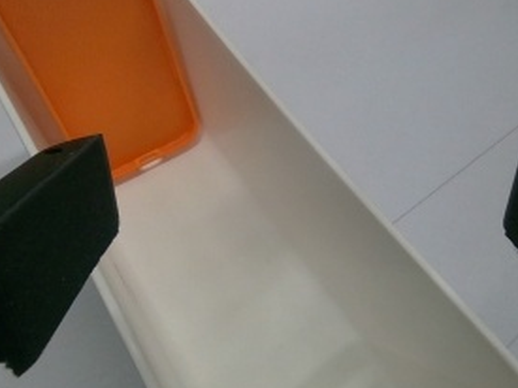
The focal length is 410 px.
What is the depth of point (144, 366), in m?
0.117
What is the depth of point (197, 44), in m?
0.213
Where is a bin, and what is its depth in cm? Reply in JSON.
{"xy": [281, 243], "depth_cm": 23.8}
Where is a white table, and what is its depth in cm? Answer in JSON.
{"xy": [452, 65], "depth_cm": 33.9}
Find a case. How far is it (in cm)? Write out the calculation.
Position in the image: (99, 65)
Edges: (32, 78), (158, 7)
Span in the image = √((158 - 32)² + (78 - 7)²) = 145 px
Real span ≈ 7.5 cm
Distance from the camera = focal length · real span / span in the image = 410 · 7.5 / 145 = 21.2 cm
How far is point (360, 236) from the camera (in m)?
0.167
